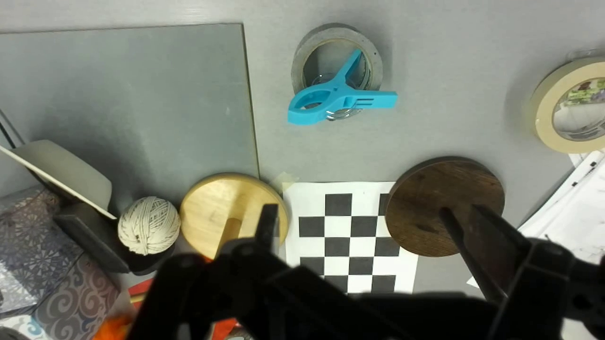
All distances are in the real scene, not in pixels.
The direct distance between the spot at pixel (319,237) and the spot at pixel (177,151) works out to 25 centimetres.
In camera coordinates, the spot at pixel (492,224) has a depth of 14 centimetres.
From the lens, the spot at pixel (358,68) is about 42 centimetres away.
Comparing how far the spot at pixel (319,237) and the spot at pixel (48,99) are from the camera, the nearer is the spot at pixel (48,99).
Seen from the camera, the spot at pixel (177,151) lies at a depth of 48 centimetres.
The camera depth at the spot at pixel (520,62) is 42 centimetres.
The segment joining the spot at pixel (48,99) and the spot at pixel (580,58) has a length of 66 centimetres.
